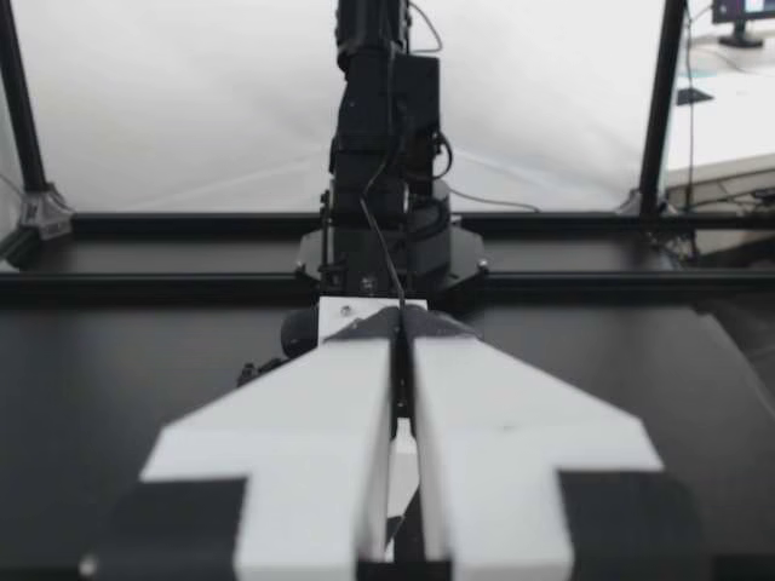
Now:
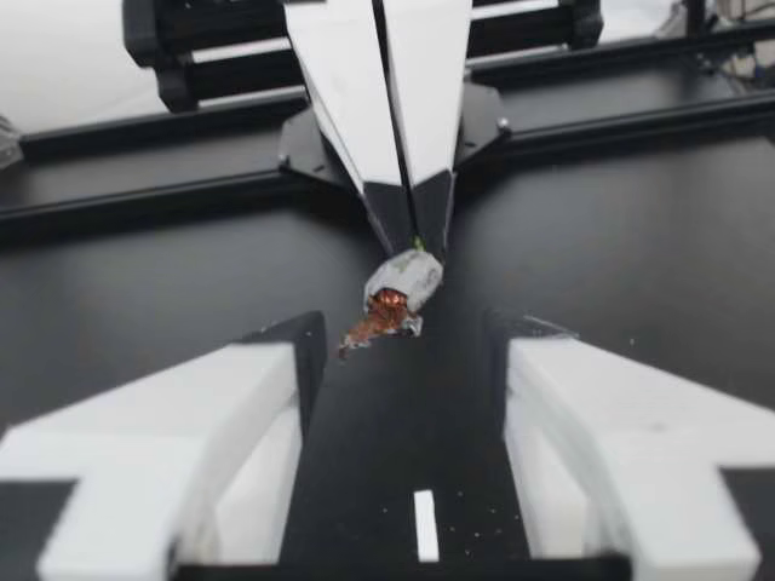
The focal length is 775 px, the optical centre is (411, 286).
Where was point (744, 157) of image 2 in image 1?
[672, 319]
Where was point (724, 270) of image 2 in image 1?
[645, 401]
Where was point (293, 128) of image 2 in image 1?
[310, 242]
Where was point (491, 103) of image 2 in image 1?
[474, 246]
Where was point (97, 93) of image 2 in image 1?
[141, 188]
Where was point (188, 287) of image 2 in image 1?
[210, 357]
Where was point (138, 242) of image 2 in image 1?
[169, 316]
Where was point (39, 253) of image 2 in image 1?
[82, 313]
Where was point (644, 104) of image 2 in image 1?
[600, 266]
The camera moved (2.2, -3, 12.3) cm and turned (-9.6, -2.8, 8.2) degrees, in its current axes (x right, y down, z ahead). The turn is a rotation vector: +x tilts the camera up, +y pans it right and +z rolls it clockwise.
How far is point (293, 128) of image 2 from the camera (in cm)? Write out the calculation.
In image 1: (310, 242)
Lens distortion: small
Without the rotation = (310, 242) rotated by (9.6, 2.8, -8.2) degrees = (332, 123)
Shift in x = 332 - 293 = 39 px
Pixels from centre = 332 - 411 = -79 px
Depth = (focal length × move right - pixels from centre × move ahead) / shift = (775 × 2.2 - (-79) × 12.3) / 39 = (1705 - (-971.7)) / 39 = 2676.7 / 39 = 68.6 cm
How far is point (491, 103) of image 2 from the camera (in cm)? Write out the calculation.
In image 1: (474, 246)
Lens distortion: small
Without the rotation = (474, 246) rotated by (9.6, 2.8, -8.2) degrees = (498, 102)
Shift in x = 498 - 491 = 7 px, too small to triangulate
Depth ≈ 68.2 cm
